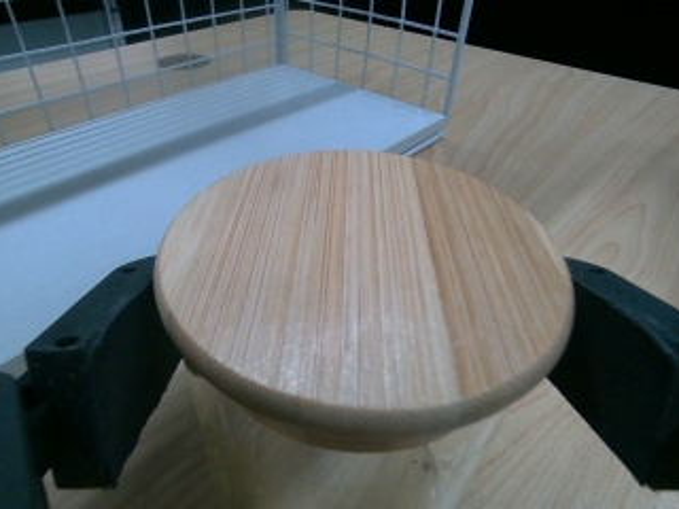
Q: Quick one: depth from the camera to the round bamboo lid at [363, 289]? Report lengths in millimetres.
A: ~68 millimetres
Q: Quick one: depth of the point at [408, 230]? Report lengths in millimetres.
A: ~72 millimetres
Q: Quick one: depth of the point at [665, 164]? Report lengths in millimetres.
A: ~301 millimetres
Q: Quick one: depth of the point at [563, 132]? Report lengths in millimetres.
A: ~333 millimetres
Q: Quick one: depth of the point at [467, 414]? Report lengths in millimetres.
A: ~47 millimetres
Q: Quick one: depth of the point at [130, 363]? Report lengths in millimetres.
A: ~72 millimetres
